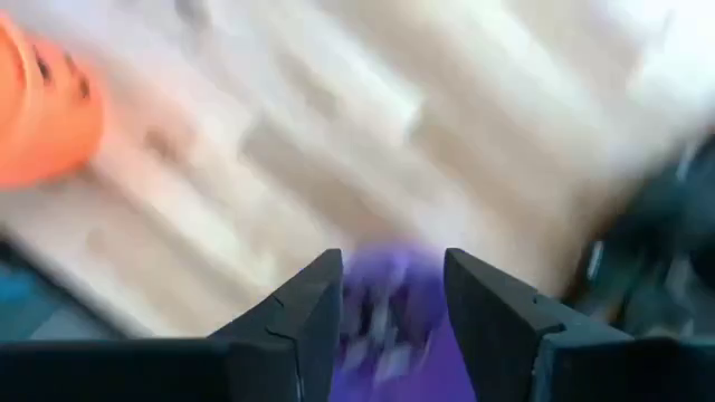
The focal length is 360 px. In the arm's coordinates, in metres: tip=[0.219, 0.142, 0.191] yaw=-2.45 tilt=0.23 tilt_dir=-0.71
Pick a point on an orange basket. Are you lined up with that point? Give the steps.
Orange basket: pixel (50, 99)
Going straight down, the gripper lands at: (385, 191)
Offset right in the picture ≈ -0.222 m
Offset up in the picture ≈ 0.066 m
Picture right, in the arm's axes = (cos(yaw), sin(yaw)) = (cos(-2.45), sin(-2.45)) = (-0.770, -0.638)
Picture up, in the arm's axes = (-sin(yaw), cos(yaw)) = (0.638, -0.770)
Move = offset right × picture right + offset up × picture up = -0.222 × (-0.770, -0.638) + 0.066 × (0.638, -0.770) = (0.213, 0.091) m
Goal = tip + move = (0.219, 0.142) + (0.213, 0.091) = (0.432, 0.233) m
Distance to move = √(0.213² + 0.091²) = 0.232 m
Lined up (within 0.02 m)? 0.232 ≥ 0.02, so no
